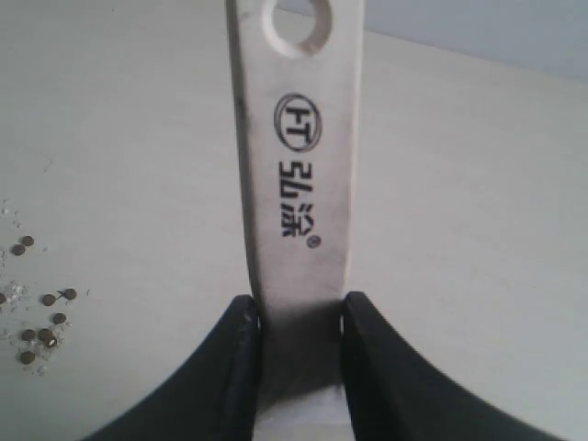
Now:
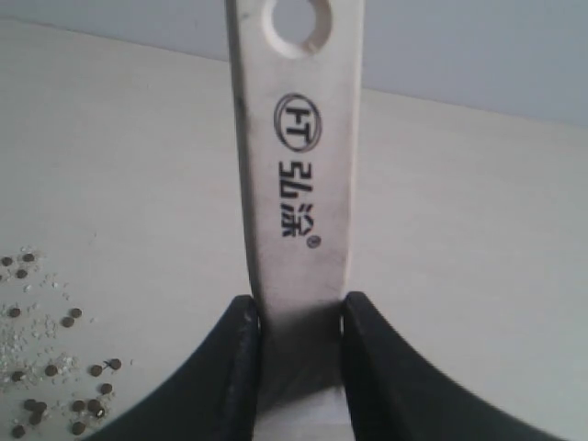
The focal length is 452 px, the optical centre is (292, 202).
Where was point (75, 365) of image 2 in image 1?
[26, 293]
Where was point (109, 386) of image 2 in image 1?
[63, 316]
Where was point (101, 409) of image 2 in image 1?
[53, 338]
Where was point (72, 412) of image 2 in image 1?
[21, 341]
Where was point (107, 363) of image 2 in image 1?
[61, 293]
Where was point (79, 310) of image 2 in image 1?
[31, 239]
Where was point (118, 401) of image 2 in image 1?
[73, 331]
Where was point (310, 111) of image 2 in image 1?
moved
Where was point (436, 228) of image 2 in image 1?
[414, 172]
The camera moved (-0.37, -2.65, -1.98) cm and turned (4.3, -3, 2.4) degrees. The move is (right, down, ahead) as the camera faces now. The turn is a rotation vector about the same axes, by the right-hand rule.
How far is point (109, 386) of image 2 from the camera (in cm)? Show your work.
Match in image 1: (63, 316)
Lens distortion: small
Corrected for the turn = (63, 316) rotated by (-4.3, 3, -2.4) degrees = (93, 359)
Disparity in y = 359 - 386 = -27 px
Pixels from centre = 359 - 202 = 157 px
Depth = (focal length * move down - pixels from centre * move ahead) / disparity = (452 * (-2.65) - 157 * (-1.98)) / (-27) = (-1197.8 - (-310.86)) / (-27) = -886.94 / (-27) = 32.8 cm
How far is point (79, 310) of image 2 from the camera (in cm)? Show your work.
Match in image 1: (31, 239)
Lens distortion: small
Corrected for the turn = (31, 239) rotated by (-4.3, 3, -2.4) degrees = (62, 282)
Disparity in y = 282 - 310 = -28 px
Pixels from centre = 282 - 202 = 80 px
Depth = (focal length * move down - pixels from centre * move ahead) / disparity = (452 * (-2.65) - 80 * (-1.98)) / (-28) = (-1197.8 - (-158.4)) / (-28) = -1039.4 / (-28) = 37.1 cm
